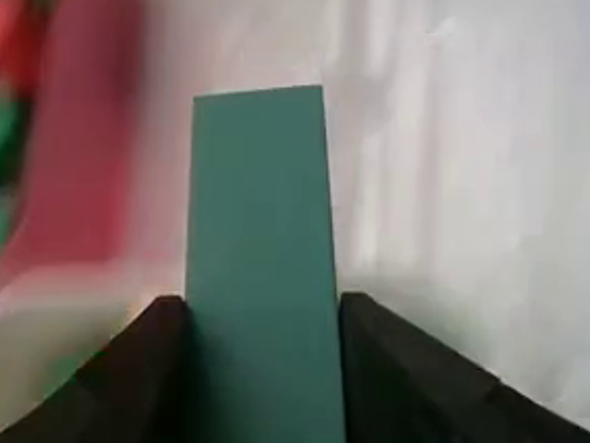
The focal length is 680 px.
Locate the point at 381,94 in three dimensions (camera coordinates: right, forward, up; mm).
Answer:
(31, 263, 48)

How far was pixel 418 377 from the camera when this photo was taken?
0.08 m

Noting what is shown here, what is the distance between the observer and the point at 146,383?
7.3 cm

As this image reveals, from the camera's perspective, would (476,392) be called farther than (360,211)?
No

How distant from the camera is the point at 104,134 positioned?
0.27 meters

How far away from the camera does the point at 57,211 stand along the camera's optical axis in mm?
232

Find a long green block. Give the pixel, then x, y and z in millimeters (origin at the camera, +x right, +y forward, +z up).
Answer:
(262,283), at (-5, 101, -9)

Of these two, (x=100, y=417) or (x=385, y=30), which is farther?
(x=385, y=30)

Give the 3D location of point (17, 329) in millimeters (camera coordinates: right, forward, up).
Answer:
(-81, 186, -32)

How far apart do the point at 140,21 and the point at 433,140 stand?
5.84 inches

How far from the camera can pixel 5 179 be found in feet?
0.91

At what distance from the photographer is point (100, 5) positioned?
270 mm

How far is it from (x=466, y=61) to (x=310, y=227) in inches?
6.83

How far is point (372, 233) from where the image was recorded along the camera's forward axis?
0.808 feet

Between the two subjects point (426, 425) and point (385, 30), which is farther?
point (385, 30)

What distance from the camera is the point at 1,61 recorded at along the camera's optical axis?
10.64 inches

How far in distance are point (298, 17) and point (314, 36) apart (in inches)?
0.51

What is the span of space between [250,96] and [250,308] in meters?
0.04
